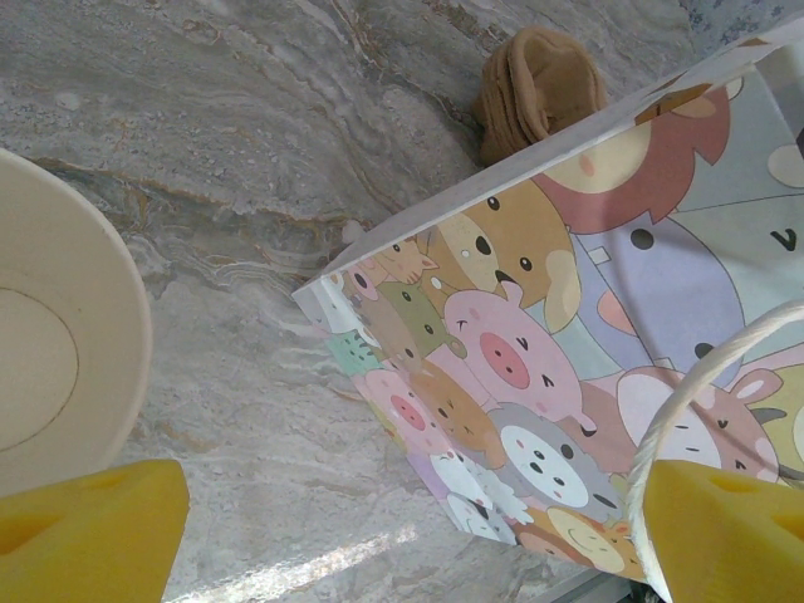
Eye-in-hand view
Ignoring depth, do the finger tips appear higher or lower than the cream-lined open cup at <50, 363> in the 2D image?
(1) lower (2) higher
(1) lower

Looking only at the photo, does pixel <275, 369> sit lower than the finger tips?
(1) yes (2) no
(2) no

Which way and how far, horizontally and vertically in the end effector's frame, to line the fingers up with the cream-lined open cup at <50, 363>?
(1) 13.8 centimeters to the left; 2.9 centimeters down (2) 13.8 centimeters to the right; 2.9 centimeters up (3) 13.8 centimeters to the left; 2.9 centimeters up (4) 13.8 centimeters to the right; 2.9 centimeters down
(1) 13.8 centimeters to the left; 2.9 centimeters down

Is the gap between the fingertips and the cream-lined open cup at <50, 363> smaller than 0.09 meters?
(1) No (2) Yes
(1) No

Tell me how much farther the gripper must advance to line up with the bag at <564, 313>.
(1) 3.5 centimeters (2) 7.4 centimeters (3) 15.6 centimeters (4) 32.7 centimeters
(2) 7.4 centimeters

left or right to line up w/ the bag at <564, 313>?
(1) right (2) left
(1) right

